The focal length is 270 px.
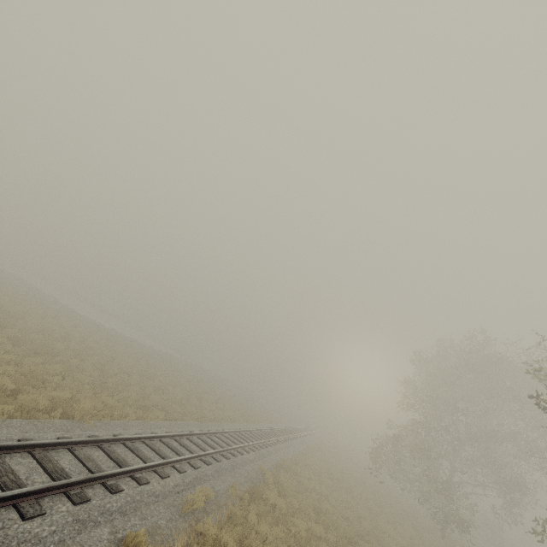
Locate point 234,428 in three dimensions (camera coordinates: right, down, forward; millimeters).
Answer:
(-2870, 11450, 20188)

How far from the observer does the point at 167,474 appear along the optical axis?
29.2ft

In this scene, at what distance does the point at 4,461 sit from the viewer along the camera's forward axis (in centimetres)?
593

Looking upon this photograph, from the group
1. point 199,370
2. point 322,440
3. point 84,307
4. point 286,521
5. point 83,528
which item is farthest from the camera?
point 84,307

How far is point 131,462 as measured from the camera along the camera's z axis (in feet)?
28.1

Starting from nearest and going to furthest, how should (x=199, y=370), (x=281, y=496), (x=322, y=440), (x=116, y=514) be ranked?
(x=116, y=514) → (x=281, y=496) → (x=322, y=440) → (x=199, y=370)

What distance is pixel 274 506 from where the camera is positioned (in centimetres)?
1231

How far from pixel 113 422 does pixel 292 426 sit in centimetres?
3193

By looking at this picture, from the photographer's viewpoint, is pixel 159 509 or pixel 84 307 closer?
pixel 159 509

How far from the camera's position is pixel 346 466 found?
105 ft

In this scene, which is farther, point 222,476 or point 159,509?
point 222,476

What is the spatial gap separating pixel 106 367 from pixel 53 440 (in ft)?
40.5

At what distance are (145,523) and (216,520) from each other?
10.3 feet

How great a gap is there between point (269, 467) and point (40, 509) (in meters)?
13.6

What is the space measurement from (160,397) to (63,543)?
600 inches

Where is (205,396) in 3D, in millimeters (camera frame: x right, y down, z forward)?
(-6921, 12493, 27859)

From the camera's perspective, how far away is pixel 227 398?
108 ft

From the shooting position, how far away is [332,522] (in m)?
12.9

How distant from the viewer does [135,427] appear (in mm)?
11664

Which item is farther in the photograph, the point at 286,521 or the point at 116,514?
the point at 286,521

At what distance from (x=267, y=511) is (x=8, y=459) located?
32.1 ft
